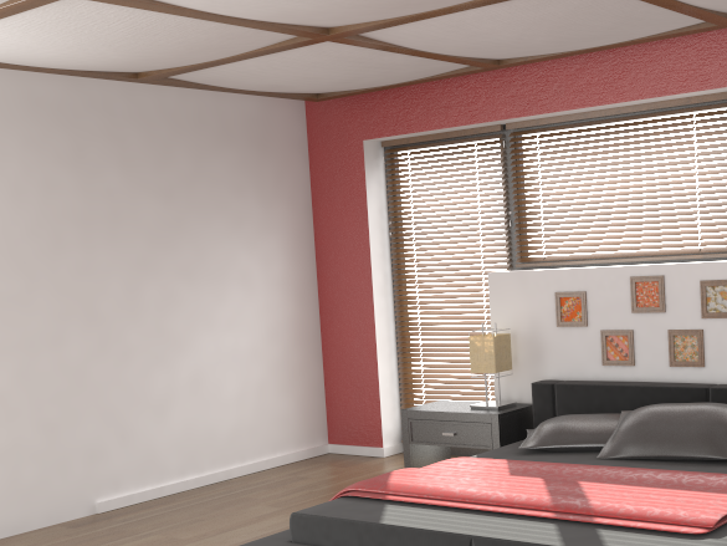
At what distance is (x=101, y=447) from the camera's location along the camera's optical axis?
247 inches

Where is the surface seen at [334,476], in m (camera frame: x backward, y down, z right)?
(-6.77, 1.26, -0.18)

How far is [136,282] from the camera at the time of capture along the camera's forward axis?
21.4 feet

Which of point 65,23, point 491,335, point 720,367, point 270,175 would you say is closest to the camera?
point 65,23

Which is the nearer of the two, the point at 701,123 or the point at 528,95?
the point at 701,123

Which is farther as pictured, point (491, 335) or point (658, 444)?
point (491, 335)

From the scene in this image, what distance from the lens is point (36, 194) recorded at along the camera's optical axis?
606 centimetres

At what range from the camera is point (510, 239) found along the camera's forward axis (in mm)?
6834

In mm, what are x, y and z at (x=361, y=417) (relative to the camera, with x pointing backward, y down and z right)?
(-7452, 977, -16)

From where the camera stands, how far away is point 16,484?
588cm

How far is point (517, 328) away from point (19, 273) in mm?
2778

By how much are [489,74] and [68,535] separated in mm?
3519

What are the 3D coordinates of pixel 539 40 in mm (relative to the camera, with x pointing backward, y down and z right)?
(-5296, -1112, 847)

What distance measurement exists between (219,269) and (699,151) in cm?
299

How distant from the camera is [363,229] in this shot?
7346 mm

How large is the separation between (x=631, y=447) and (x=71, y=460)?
306cm

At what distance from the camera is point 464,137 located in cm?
703

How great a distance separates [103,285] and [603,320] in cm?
282

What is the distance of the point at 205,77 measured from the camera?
6175 millimetres

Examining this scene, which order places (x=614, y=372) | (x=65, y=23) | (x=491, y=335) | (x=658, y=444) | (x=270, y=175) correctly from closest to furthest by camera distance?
1. (x=65, y=23)
2. (x=658, y=444)
3. (x=614, y=372)
4. (x=491, y=335)
5. (x=270, y=175)

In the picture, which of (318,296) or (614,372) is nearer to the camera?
(614,372)

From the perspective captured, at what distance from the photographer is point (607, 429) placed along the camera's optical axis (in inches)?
210

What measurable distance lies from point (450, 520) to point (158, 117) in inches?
138
